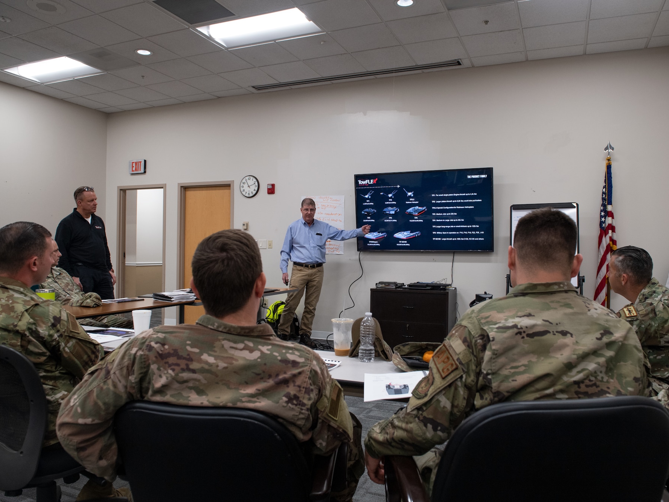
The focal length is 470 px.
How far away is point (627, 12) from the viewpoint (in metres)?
3.68

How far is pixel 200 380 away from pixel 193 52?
178 inches

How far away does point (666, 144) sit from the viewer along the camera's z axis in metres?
4.23

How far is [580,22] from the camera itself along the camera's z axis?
152 inches

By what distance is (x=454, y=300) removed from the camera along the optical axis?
4864 millimetres

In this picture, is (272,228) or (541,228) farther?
(272,228)

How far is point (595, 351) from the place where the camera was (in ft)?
3.18

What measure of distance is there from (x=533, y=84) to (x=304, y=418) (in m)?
4.71

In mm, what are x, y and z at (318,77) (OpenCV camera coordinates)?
(-181, -1972, 5334)

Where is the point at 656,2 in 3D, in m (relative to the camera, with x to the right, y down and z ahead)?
(2.48, -1.91, 3.51)

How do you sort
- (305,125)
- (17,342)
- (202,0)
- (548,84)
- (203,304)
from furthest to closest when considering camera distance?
(305,125), (548,84), (202,0), (17,342), (203,304)

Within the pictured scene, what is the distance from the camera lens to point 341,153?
5528 mm

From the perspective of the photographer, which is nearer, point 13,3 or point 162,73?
point 13,3

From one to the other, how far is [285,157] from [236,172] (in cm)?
73

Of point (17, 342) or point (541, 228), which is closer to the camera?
point (541, 228)

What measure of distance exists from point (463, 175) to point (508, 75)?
113 cm

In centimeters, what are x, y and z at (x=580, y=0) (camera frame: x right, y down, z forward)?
(192, -195, 357)

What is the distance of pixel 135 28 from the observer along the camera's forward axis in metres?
4.24

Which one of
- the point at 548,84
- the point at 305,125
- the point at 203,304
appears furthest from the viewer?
the point at 305,125

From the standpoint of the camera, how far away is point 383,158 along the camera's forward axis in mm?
5300

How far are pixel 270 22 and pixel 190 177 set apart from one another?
9.09 ft

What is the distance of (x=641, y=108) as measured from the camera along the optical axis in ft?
14.1

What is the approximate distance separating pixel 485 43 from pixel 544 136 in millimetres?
1103
